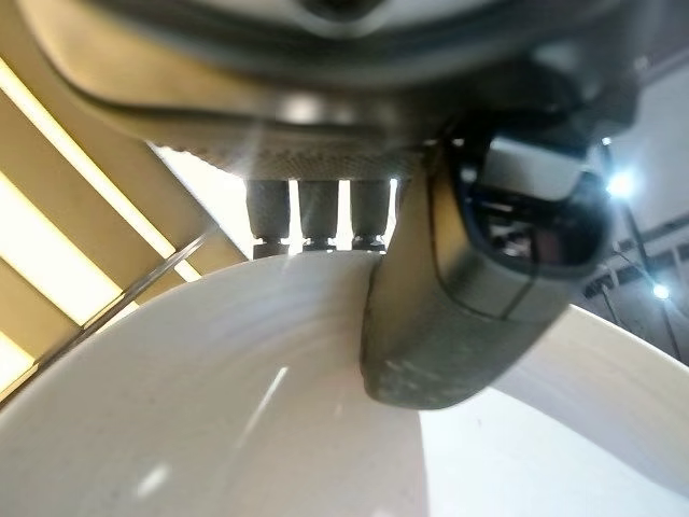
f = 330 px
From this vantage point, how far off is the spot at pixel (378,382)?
0.092 metres from the camera.
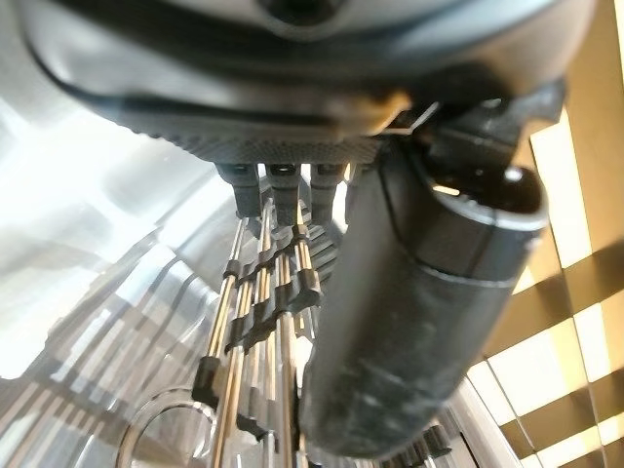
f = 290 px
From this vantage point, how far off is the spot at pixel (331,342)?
0.068 metres from the camera.
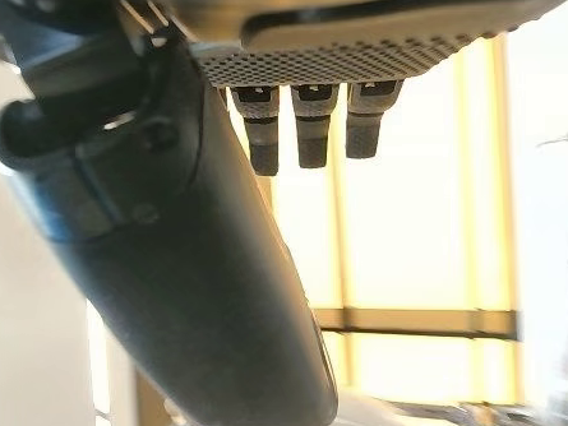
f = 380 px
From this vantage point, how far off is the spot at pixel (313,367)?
0.091 metres from the camera.
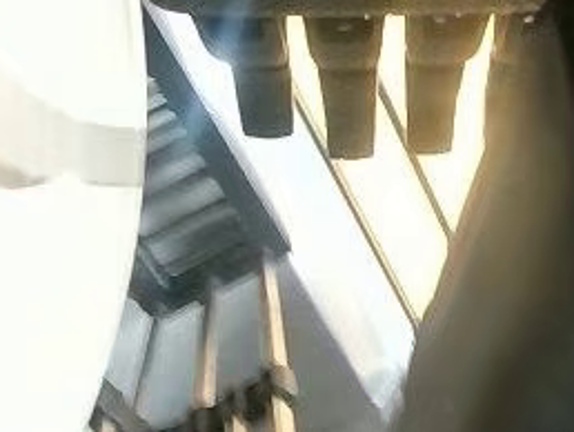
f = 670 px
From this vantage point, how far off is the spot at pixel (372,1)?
0.080 metres from the camera.
